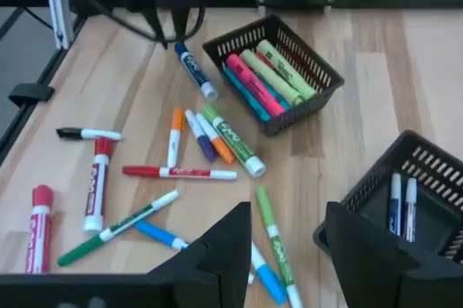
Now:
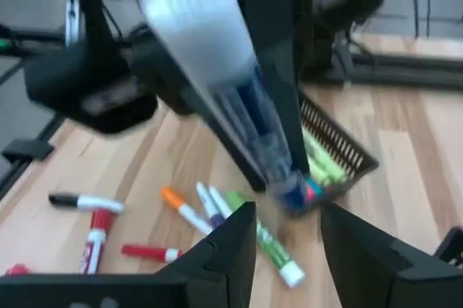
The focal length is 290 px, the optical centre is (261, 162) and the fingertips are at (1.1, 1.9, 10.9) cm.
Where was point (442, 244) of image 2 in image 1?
[393, 145]
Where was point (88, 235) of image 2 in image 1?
[94, 159]
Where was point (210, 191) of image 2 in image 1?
[197, 117]
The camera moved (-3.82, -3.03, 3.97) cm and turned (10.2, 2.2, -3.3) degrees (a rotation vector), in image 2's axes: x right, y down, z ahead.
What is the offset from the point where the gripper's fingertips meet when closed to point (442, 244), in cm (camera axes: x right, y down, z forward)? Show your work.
In image 1: (393, 145)
Lens distortion: small
Corrected for the turn = (393, 145) rotated by (-10.2, -2.2, 3.3) degrees = (380, 204)
Parallax in x = 380 - 442 = -62 px
Pixels from centre = 380 - 261 = 119 px
Depth = (focal length * move right - pixels from centre * move ahead) / parallax = (290 * (-3.82) - 119 * 3.97) / (-62) = (-1107.8 - 472.43) / (-62) = -1580.23 / (-62) = 25.5 cm
Right of the camera: about 16.2 cm
Down from the camera: about 7.3 cm
Offset = (right, down, depth) - fingertips = (16.2, 7.3, 25.5) - (1.1, 1.9, 10.9) = (15.1, 5.4, 14.6) cm
Between the fingers? no
